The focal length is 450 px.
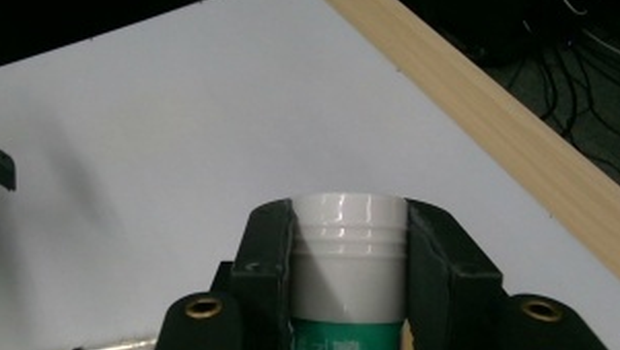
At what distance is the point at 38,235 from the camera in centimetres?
33.8

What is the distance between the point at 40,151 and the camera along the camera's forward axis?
1.268 ft

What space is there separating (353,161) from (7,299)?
11.18 inches

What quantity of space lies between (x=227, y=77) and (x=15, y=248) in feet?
0.78

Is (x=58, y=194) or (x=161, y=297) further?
(x=58, y=194)

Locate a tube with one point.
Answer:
(349, 295)

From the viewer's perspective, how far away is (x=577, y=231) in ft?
1.25

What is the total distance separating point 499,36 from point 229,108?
1.25 m

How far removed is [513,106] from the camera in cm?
47.0

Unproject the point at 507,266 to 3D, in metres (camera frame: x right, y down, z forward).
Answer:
(0.148, 0.069, 0.335)

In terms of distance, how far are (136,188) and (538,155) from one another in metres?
0.37

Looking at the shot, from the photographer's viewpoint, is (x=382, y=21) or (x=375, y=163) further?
(x=382, y=21)

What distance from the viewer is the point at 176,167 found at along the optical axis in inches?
14.95

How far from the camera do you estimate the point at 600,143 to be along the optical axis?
4.529 ft

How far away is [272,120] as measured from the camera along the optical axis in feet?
1.36

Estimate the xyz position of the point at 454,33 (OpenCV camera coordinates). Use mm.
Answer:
(483, -472, 1540)

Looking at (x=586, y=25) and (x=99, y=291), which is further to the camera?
(x=586, y=25)

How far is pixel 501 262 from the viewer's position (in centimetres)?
33.7
